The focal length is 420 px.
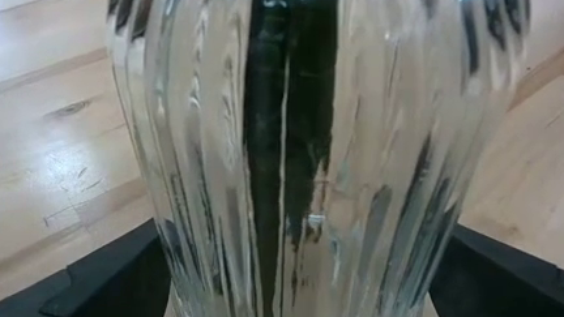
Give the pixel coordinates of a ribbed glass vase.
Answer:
(310, 144)

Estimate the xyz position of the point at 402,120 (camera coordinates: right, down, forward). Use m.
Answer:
(0.017, -0.005, 0.061)

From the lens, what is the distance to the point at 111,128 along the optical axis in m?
0.178

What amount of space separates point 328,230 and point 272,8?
34 millimetres

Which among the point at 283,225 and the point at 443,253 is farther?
the point at 443,253

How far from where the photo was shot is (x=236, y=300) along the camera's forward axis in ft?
0.251

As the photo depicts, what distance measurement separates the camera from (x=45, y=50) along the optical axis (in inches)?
8.95

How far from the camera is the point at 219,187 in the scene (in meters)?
0.065

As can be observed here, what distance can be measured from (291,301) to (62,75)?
7.47 inches

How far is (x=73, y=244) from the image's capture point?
0.134m

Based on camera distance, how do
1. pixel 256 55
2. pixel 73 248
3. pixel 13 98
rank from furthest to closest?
pixel 13 98 > pixel 73 248 > pixel 256 55

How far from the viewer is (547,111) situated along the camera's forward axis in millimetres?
192

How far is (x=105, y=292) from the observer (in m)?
0.067

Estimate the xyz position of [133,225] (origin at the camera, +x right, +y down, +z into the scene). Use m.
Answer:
(-0.050, 0.023, 0.141)

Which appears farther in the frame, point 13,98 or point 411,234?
point 13,98

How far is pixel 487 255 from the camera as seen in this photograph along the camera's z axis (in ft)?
0.270
